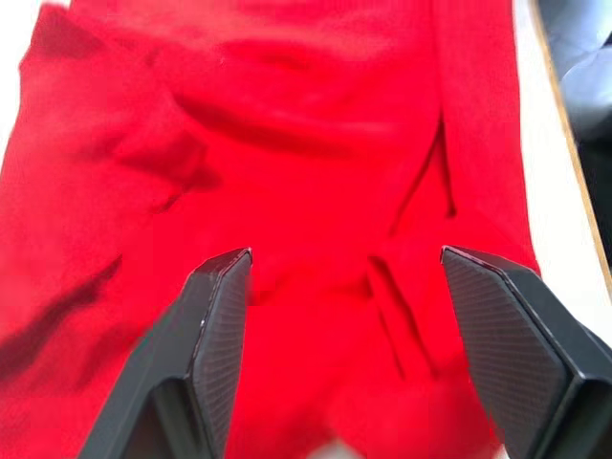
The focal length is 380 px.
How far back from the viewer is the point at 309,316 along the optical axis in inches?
5.48

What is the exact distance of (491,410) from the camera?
0.251ft

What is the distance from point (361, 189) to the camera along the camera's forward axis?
160mm

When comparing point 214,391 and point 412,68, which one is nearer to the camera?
point 214,391

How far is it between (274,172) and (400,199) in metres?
0.05

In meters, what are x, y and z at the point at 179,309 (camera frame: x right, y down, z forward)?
(-0.023, 0.015, 0.069)

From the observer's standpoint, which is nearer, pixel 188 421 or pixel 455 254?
pixel 188 421

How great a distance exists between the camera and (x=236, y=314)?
8.2cm

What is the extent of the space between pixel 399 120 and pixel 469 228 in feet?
0.19

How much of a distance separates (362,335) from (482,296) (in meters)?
0.06

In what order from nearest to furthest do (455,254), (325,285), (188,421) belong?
1. (188,421)
2. (455,254)
3. (325,285)

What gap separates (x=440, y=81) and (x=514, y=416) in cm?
15.9

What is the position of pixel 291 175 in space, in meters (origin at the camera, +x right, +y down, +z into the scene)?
(-0.007, -0.023, 0.161)

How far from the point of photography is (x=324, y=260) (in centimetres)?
14.7

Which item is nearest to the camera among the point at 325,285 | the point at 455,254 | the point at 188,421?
the point at 188,421

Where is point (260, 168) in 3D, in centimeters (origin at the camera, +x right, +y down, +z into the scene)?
(-2.0, -2.6, 16.2)

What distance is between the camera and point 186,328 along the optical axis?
0.213 feet

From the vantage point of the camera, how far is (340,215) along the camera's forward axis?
0.16 meters

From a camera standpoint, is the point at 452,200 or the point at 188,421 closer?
the point at 188,421

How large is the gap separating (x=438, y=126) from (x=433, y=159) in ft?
0.06

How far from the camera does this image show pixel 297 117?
6.43 inches

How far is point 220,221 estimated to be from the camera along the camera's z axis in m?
0.15

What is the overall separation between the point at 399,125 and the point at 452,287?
3.82 inches
